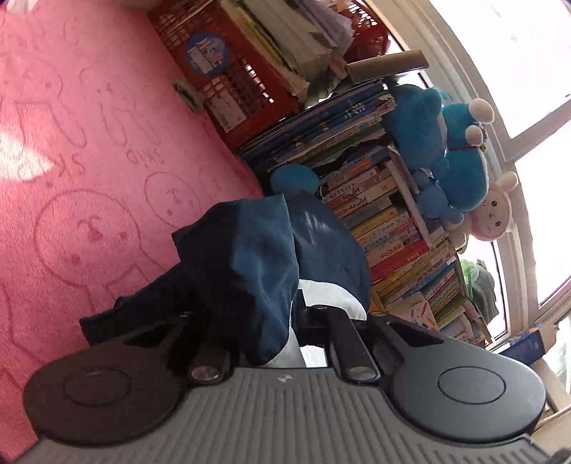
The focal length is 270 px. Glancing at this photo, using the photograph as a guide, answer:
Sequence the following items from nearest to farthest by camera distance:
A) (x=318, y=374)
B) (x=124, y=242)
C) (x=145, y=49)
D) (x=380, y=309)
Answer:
(x=318, y=374) → (x=124, y=242) → (x=145, y=49) → (x=380, y=309)

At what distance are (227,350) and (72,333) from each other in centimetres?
8.1

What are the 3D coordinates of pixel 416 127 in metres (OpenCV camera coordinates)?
(0.244, -0.191, 0.424)

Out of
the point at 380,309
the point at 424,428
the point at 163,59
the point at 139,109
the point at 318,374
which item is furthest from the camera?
the point at 380,309

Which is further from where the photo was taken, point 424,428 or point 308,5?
point 308,5

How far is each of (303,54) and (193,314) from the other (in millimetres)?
380

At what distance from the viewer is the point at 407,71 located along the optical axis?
14.88 inches

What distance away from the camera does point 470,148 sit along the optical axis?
0.433 m

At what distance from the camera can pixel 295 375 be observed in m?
0.061

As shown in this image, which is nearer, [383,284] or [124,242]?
[124,242]

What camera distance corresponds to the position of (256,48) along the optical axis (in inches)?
12.45

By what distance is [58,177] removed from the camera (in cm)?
11.0

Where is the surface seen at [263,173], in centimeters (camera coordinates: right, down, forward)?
(-3.7, -10.0, 45.6)

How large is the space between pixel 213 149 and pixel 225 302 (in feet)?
1.096

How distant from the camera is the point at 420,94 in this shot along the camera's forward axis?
39.1cm

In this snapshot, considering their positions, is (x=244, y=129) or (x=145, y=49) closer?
(x=145, y=49)

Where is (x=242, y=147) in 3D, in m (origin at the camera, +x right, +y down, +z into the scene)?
(-0.072, -0.144, 0.438)

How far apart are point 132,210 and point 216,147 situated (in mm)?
238

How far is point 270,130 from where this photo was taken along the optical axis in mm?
426

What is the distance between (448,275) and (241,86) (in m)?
0.615

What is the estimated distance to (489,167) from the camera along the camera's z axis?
1.857ft

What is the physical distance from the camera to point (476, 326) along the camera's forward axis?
0.555 m

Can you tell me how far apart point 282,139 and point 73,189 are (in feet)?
1.202
